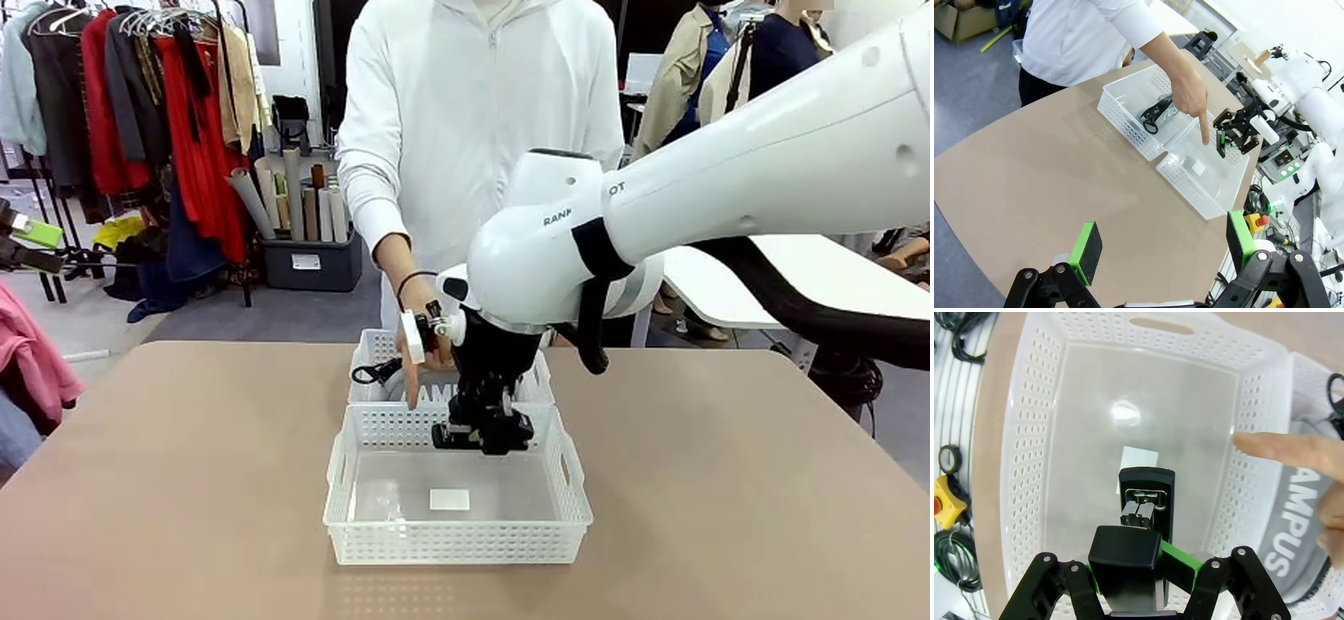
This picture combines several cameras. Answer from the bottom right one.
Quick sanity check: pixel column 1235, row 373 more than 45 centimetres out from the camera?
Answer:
nope
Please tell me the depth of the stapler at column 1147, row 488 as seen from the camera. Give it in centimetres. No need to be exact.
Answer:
12
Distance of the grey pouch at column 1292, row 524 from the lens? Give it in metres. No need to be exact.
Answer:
0.21
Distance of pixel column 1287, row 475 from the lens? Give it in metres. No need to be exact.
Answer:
0.23
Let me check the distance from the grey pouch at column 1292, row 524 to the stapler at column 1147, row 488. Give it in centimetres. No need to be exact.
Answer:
18
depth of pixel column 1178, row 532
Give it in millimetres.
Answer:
248
